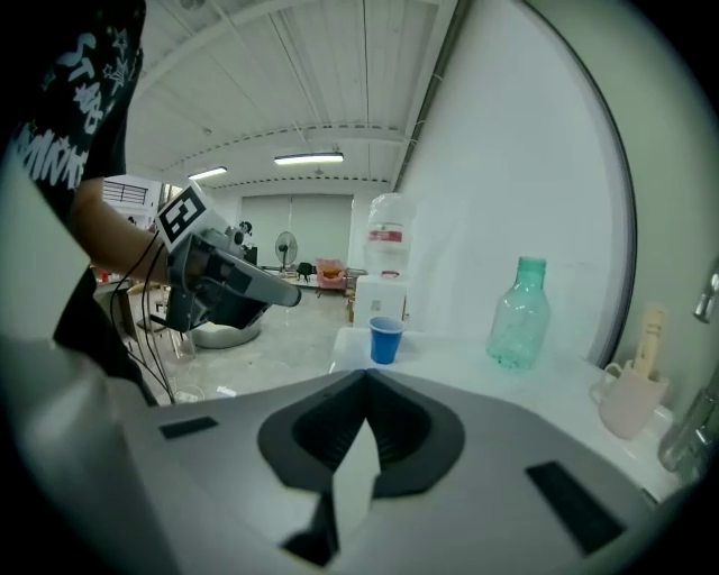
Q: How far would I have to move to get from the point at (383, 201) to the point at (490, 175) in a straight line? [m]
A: 0.551m
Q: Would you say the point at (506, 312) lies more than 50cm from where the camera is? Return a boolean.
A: false
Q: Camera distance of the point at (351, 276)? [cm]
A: 390.4cm
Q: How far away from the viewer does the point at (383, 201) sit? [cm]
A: 89.6cm
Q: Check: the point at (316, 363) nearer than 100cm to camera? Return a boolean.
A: false
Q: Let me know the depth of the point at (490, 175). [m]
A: 0.555m
